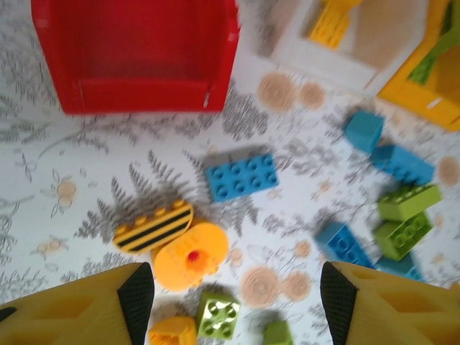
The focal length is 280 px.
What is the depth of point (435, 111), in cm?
30.9
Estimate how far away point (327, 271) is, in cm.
8.9
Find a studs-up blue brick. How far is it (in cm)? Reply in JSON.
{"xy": [245, 177], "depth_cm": 25.0}
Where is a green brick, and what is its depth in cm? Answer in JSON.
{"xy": [216, 316], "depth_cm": 23.4}
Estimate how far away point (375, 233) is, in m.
0.31
